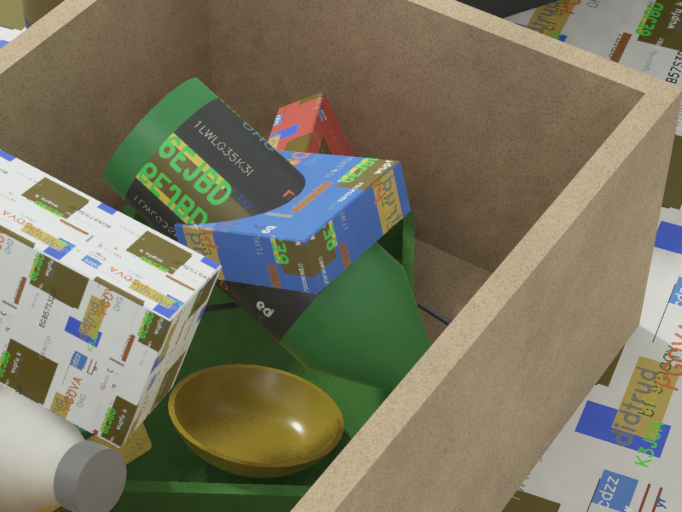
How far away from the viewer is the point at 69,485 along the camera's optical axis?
26.79 inches

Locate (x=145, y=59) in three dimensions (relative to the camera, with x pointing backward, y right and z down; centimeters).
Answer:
(-92.6, -10.9, -11.0)

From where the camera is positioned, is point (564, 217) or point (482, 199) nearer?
point (564, 217)

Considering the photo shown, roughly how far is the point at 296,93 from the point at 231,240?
220 millimetres

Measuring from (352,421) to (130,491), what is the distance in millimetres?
132

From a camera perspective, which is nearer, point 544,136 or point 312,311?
point 312,311

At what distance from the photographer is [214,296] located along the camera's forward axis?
0.940 meters

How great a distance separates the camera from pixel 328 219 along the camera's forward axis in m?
0.747

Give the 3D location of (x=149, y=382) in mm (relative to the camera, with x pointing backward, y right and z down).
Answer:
(-691, -80, 53)

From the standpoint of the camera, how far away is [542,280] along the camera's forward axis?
741 millimetres

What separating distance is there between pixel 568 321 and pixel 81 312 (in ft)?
0.821

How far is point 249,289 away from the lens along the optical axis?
775 mm

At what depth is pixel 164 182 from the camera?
772 millimetres

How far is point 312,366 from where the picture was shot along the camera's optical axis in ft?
2.568

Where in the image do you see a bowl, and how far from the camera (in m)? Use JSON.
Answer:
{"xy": [255, 420], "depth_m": 0.870}

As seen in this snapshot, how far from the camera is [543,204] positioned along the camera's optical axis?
0.898 meters

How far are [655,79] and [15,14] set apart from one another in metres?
0.503

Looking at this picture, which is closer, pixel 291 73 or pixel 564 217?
pixel 564 217
